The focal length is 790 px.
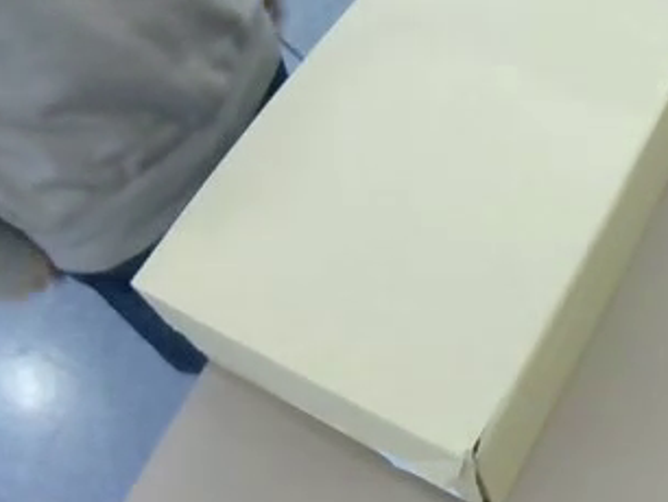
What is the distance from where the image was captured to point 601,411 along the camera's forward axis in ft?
1.482

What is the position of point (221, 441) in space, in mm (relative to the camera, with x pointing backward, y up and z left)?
(-506, -123, 76)

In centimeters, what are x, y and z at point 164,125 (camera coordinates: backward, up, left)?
(-62.4, 10.2, 13.7)

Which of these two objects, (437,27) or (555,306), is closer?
(555,306)

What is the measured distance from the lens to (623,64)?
43.5 centimetres

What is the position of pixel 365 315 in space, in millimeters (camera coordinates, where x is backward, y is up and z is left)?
(-388, -31, -15)

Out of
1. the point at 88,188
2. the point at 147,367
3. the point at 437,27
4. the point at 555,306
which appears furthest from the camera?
the point at 147,367

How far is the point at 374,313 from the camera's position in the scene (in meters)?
0.388

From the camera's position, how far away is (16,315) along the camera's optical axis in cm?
180.0

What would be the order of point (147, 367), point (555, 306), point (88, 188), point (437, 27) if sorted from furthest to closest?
point (147, 367) → point (88, 188) → point (437, 27) → point (555, 306)

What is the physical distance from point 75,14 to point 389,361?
0.324m

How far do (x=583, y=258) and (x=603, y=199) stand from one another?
1.45 inches

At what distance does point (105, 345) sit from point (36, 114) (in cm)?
122.0

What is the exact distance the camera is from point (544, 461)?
0.445m

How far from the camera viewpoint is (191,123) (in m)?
0.643

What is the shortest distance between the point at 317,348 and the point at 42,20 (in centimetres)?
29.8

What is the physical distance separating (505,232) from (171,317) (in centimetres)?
19.3

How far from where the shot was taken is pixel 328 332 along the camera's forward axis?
0.388 meters

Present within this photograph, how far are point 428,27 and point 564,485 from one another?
0.295 metres

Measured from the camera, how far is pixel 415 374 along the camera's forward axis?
36.4 centimetres

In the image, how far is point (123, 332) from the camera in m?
1.691

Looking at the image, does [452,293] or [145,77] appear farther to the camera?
[145,77]
